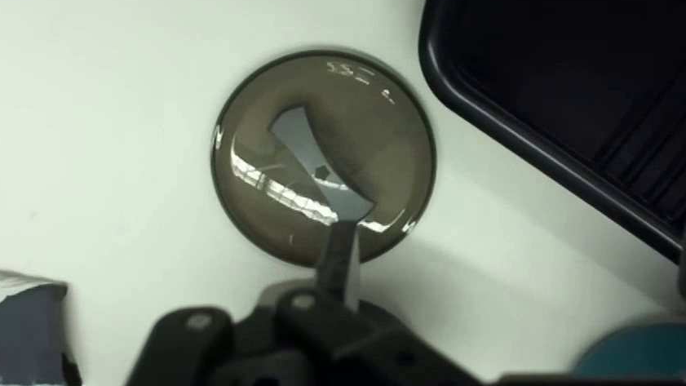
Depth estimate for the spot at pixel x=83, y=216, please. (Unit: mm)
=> Approximately 320 mm.
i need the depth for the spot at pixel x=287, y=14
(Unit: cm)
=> Depth: 28.3 cm.
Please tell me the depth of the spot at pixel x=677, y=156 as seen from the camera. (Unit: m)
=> About 0.291 m.
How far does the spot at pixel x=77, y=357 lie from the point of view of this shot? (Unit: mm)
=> Approximately 345 mm.
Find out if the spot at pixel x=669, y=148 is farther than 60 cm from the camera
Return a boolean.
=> false
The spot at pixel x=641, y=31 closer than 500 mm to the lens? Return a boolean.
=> true
